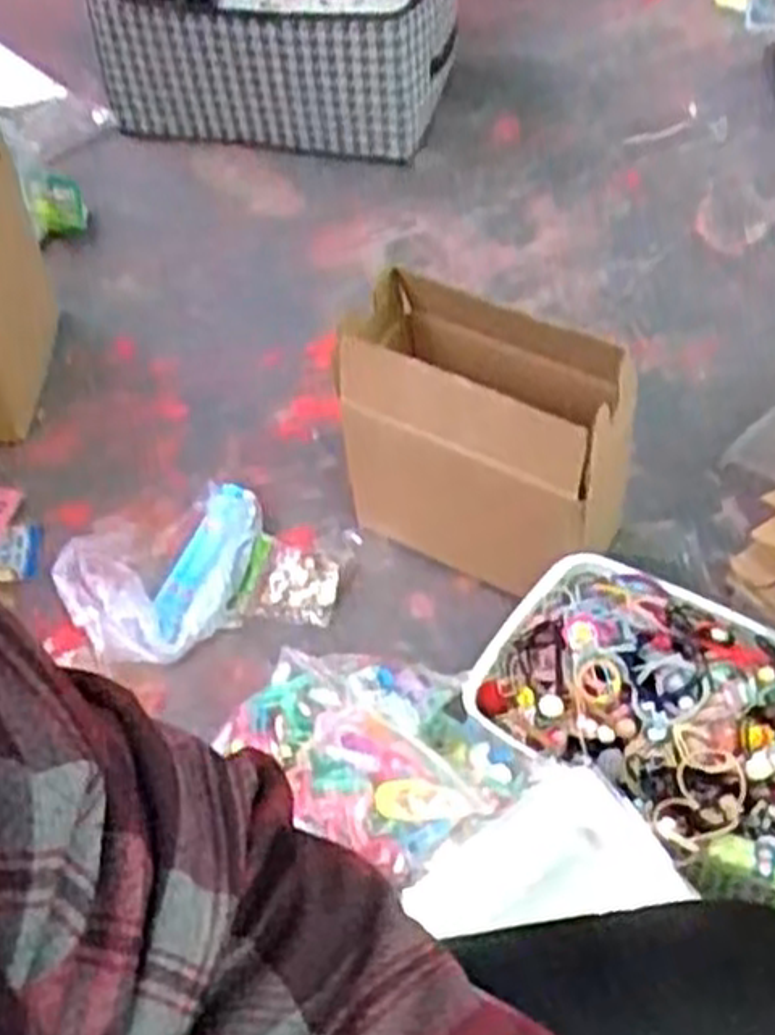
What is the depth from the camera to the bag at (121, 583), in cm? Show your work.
Edge pixels: (57, 594), (262, 516)
True size across the view ≈ 19.2 cm
Apparent size = √((262 - 57)² + (594 - 516)²) = 219 px
Focal length ≈ 1120 px
Distance = focal length × true size / apparent size = 1120 × 19.2 / 219 = 98.2 cm
